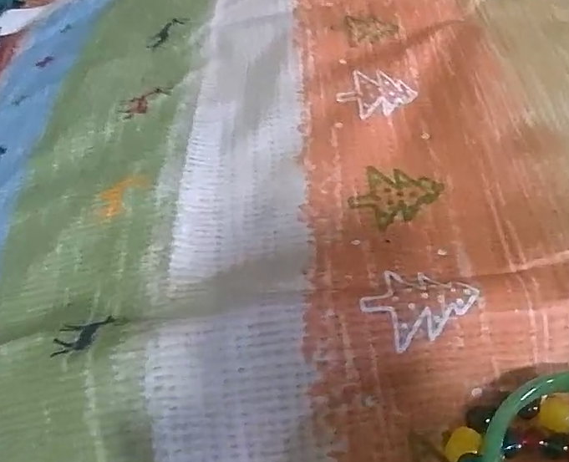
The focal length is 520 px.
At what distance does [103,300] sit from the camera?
233 millimetres

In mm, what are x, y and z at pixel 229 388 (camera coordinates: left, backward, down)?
(22, -184, 57)

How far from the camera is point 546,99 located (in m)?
0.243

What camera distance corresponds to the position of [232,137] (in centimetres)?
27.5

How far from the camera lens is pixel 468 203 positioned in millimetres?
217

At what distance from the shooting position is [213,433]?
0.583ft

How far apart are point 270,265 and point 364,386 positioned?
0.226ft

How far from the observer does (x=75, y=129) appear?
326mm

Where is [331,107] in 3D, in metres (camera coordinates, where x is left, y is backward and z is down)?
(-0.023, -0.271, -0.067)

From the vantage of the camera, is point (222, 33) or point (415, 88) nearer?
point (415, 88)

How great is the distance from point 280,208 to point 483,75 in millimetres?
136

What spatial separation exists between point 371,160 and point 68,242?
163 millimetres

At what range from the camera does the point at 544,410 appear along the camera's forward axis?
6.20 inches

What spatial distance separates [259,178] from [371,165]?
5.5 cm

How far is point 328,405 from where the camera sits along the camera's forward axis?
0.177m

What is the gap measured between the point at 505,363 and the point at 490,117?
0.133 m

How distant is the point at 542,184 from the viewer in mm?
211

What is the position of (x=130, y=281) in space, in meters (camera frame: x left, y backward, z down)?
(0.073, -0.234, 0.021)

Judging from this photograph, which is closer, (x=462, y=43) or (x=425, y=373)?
(x=425, y=373)

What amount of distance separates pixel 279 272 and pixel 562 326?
0.116m

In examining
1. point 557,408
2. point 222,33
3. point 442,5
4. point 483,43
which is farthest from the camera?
point 222,33

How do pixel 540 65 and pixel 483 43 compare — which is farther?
pixel 483 43

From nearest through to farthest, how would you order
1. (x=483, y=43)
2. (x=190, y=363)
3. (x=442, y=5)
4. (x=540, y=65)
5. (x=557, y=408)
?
(x=557, y=408), (x=190, y=363), (x=540, y=65), (x=483, y=43), (x=442, y=5)
